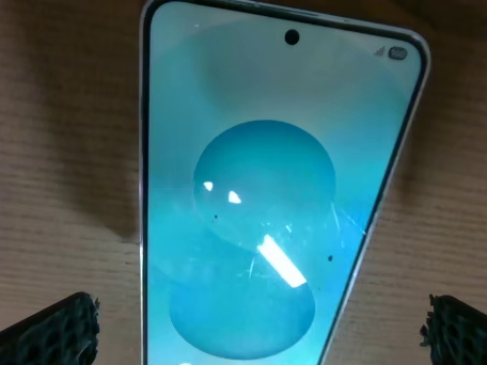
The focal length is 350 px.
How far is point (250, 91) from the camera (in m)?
0.087
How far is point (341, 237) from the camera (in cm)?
10.7
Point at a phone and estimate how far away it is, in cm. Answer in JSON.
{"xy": [281, 91], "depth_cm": 8.8}
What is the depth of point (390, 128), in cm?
9.3
